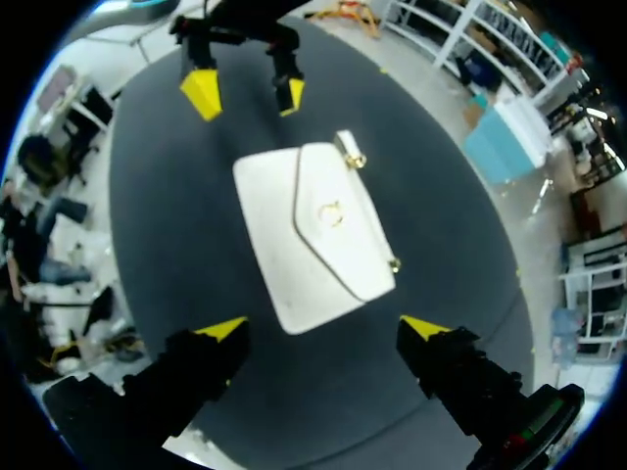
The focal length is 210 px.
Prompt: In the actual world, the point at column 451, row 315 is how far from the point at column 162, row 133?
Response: The distance is about 61.6 cm.

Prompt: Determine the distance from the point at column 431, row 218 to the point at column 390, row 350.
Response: 20.9 cm

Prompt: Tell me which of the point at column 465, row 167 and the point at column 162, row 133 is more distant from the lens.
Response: The point at column 465, row 167 is deeper.

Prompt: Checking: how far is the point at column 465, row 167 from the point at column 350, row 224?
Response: Looks like 31.9 cm.

